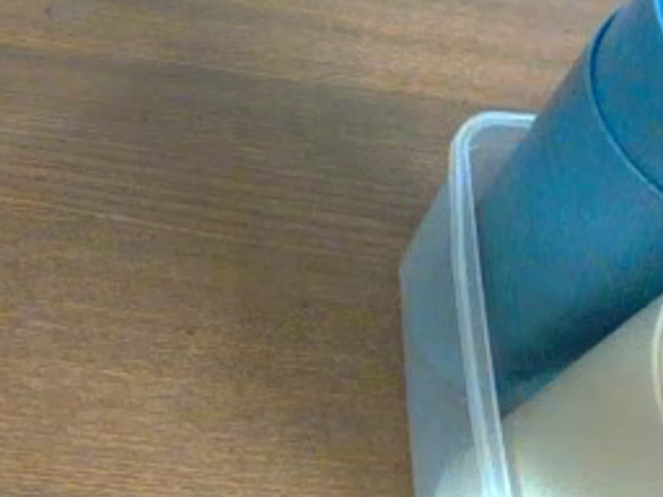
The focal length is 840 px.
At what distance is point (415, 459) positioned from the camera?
1.216 feet

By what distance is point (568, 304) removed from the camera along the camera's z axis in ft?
0.998

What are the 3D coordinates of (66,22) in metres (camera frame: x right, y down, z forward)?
(-0.143, -0.124, 0.442)

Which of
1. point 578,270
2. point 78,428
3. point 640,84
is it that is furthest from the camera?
point 78,428

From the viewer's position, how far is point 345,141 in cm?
45.0

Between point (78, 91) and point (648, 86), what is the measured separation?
281mm

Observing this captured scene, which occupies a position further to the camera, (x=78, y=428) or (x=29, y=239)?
(x=29, y=239)

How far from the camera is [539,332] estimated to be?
0.318 meters

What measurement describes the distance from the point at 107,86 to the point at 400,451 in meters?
0.231

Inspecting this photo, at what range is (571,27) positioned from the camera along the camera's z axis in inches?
20.86

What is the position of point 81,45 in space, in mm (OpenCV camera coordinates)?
(-133, -109, 437)

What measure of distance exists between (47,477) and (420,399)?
161 millimetres

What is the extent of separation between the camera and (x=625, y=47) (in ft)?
0.820

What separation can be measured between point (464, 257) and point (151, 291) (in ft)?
0.482

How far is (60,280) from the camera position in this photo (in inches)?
14.62

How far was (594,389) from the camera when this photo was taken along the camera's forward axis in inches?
9.82

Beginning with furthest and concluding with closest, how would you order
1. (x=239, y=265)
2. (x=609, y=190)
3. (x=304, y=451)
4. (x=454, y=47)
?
(x=454, y=47)
(x=239, y=265)
(x=304, y=451)
(x=609, y=190)

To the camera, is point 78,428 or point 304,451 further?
point 304,451

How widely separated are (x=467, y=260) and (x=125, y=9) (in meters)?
0.256

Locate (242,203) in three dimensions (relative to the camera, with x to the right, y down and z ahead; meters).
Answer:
(-0.045, -0.022, 0.417)

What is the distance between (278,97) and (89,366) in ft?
0.592

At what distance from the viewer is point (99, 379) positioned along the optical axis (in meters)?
0.355
